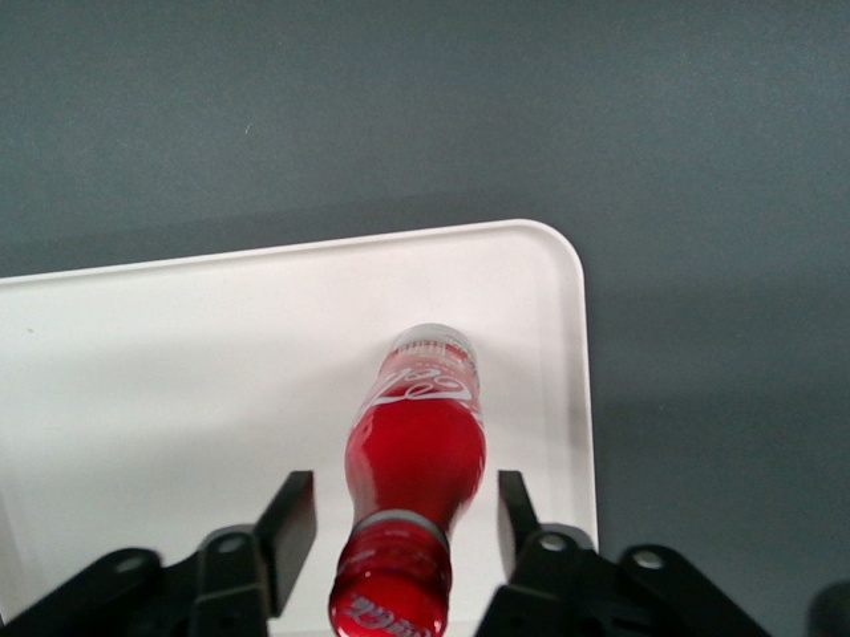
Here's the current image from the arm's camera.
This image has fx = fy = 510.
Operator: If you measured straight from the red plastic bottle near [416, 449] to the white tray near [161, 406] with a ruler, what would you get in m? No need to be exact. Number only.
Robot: 0.22
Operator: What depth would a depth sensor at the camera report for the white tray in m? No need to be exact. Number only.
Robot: 0.31
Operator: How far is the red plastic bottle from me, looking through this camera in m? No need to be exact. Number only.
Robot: 0.16
